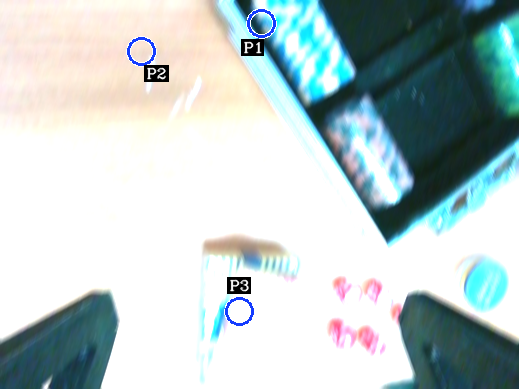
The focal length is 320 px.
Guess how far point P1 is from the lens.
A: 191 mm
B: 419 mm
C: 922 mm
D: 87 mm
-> A: 191 mm
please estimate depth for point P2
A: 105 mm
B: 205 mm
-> B: 205 mm
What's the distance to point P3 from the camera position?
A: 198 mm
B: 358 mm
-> A: 198 mm
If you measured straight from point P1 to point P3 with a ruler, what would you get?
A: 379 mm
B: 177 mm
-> B: 177 mm
